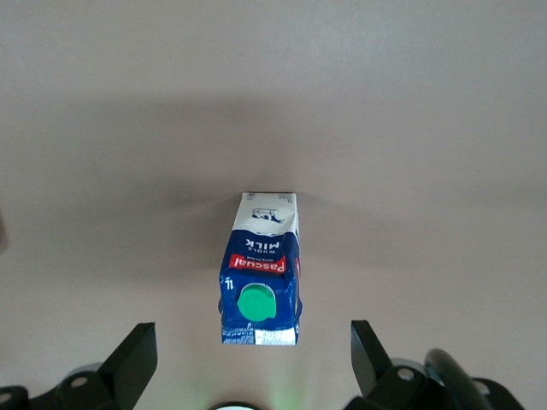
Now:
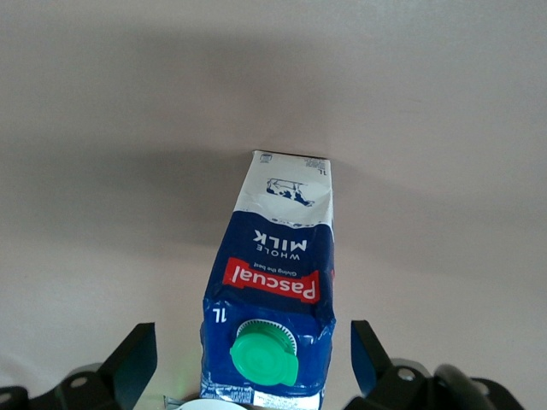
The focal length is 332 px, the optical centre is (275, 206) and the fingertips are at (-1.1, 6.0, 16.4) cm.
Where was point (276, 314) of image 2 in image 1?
[262, 279]
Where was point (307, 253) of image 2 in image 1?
[279, 249]
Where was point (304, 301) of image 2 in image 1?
[278, 273]
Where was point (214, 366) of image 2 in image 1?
[229, 318]
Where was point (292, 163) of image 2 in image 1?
[269, 198]
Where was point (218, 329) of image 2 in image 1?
[229, 293]
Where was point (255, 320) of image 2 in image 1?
[250, 284]
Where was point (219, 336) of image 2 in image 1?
[230, 298]
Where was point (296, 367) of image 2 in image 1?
[274, 305]
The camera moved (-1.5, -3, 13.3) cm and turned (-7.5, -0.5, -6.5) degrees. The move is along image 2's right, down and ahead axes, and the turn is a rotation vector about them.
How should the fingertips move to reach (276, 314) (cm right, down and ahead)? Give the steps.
Same point in image 1: (262, 279)
Lens distortion: small
Corrected for the turn = (262, 279) rotated by (7.5, 0.5, 6.5) degrees = (260, 233)
Shift in y = 233 − 314 = -81 px
Pixels from centre = 233 − 206 = 27 px
Depth = (focal length × move down − pixels from centre × move ahead) / shift = (332 × (-3) − 27 × 13.3) / (-81) = (-996 − 359.1) / (-81) = -1355.1 / (-81) = 16.7 cm
Right of the camera = (x − centre x) × depth / focal length = (276 − 275) × 16.7 / 332 = 0.1 cm
Down from the camera = (y − centre y) × depth / focal length = (314 − 206) × 16.7 / 332 = 5.4 cm
From the fingertips = (right, down, depth) − fingertips = (0.1, 5.4, 16.7) − (-1.1, 6.0, 16.4) = (1.2, -0.6, 0.3) cm
If I closed now, would that point be between the fingertips? yes
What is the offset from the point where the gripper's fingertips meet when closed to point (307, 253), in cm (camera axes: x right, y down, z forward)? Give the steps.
Same point in image 1: (279, 249)
Lens distortion: small
Corrected for the turn = (279, 249) rotated by (7.5, 0.5, 6.5) degrees = (279, 206)
Shift in y = 206 − 253 = -47 px
Pixels from centre = 206 − 206 = 0 px
Depth = (focal length × move down − pixels from centre × move ahead) / shift = (332 × (-3) − 0 × 13.3) / (-47) = (-996 − 0) / (-47) = -996 / (-47) = 21.2 cm
Right of the camera = (x − centre x) × depth / focal length = (307 − 275) × 21.2 / 332 = 2.0 cm
Down from the camera = (y − centre y) × depth / focal length = (253 − 206) × 21.2 / 332 = 3.0 cm
From the fingertips = (right, down, depth) − fingertips = (2.0, 3.0, 21.2) − (-1.1, 6.0, 16.4) = (3.1, -3.0, 4.8) cm
If I closed now, would that point be between the fingertips? no
